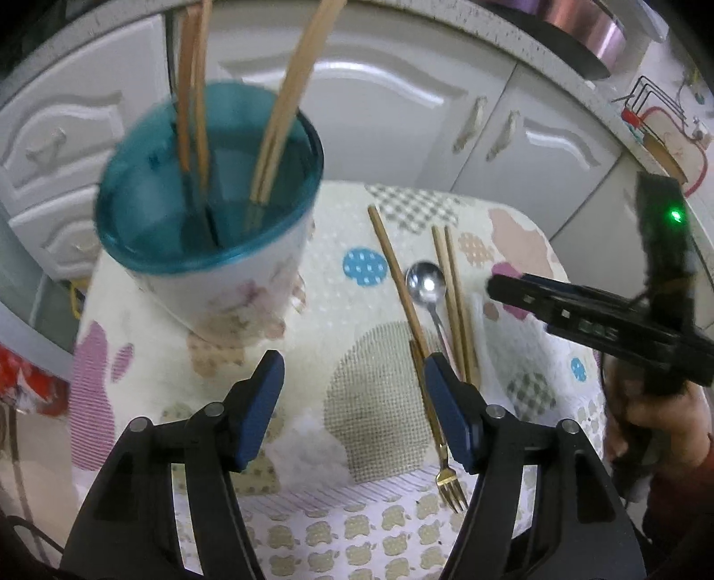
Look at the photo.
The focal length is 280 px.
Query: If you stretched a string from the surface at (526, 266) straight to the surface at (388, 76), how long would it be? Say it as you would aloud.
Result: Thirty centimetres.
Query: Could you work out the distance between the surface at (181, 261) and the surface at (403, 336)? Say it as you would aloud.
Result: Seventeen centimetres.
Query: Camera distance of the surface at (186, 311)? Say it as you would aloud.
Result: Twelve centimetres.
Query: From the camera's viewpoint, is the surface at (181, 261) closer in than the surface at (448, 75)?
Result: Yes.
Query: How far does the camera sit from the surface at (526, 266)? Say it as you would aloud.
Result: Thirty centimetres.
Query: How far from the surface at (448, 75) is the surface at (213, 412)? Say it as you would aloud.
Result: Forty-one centimetres.
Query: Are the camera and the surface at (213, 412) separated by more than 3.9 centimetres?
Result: Yes.
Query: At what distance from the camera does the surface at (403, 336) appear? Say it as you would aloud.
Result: Twenty-two centimetres.
